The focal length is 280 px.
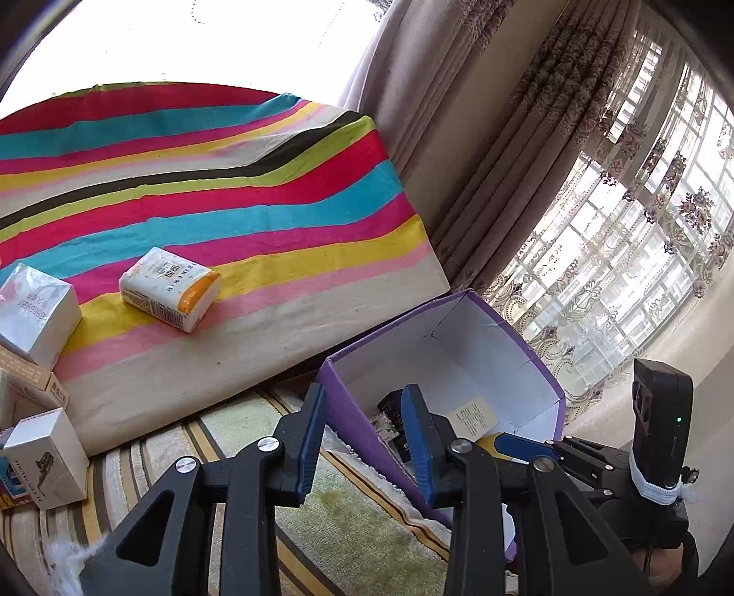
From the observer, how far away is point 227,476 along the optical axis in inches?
2.58

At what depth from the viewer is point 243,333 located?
20.5cm

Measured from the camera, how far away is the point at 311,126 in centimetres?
44.4

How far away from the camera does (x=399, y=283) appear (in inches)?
13.85

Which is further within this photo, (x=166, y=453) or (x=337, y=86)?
(x=337, y=86)

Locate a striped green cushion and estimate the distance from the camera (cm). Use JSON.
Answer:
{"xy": [344, 527], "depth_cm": 10.6}

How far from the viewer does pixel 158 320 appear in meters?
0.174

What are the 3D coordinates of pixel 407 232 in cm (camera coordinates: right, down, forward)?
(7.0, -13.2, 42.2)

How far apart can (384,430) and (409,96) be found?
539mm

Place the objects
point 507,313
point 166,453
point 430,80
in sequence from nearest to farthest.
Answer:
point 166,453 < point 430,80 < point 507,313

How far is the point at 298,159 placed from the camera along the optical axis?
0.430 metres

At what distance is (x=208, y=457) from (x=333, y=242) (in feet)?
0.955

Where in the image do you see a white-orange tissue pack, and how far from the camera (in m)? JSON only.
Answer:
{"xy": [170, 289], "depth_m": 0.167}

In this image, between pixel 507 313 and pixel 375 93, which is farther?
pixel 507 313

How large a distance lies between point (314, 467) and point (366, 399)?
26.5 cm

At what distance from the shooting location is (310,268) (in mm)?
295

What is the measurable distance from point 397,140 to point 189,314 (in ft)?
1.596

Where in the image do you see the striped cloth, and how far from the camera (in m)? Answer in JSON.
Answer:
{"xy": [230, 184], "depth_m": 0.362}

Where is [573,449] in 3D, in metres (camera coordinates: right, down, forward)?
(0.167, 0.105, 0.159)

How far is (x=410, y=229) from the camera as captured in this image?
422mm
